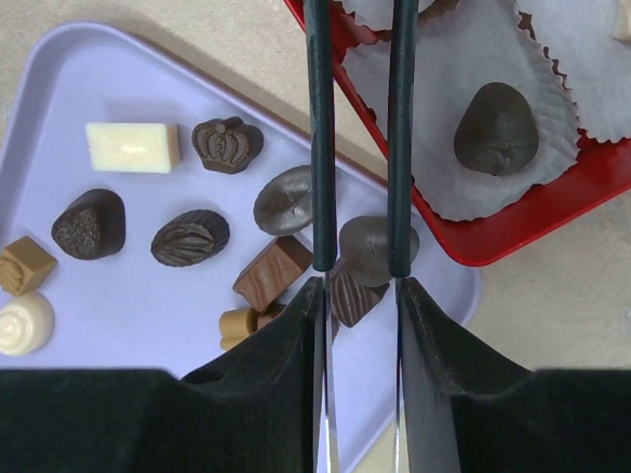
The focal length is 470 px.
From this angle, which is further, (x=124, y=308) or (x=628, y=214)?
(x=124, y=308)

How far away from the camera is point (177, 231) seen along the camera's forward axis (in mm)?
220

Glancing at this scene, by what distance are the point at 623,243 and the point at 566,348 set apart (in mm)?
58

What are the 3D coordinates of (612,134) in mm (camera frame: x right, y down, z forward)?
(113, -39, 166)

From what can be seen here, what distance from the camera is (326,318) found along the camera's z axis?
135mm

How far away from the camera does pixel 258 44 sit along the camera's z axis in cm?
20.1

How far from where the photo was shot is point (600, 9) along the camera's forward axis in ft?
0.516

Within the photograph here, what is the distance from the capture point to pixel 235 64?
20.6 cm

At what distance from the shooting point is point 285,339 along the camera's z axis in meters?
0.094

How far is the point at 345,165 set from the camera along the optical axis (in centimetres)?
19.6

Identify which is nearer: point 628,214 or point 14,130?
point 628,214

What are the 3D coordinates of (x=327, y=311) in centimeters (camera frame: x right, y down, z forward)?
(0.4, 2.1, 13.5)

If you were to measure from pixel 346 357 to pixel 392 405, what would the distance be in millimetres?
34

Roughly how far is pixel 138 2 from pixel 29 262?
5.30 inches

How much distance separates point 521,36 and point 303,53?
0.087 meters

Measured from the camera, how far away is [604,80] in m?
0.164

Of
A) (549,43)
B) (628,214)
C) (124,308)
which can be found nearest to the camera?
(549,43)

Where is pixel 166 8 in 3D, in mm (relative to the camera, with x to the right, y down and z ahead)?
(-62, -96, 204)

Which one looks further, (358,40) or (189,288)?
(189,288)

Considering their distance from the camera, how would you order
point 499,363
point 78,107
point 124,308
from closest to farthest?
1. point 499,363
2. point 78,107
3. point 124,308

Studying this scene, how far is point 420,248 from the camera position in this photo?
0.692 feet

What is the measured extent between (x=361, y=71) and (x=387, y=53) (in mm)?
13

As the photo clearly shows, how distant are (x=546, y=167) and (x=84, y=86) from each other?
0.660 feet
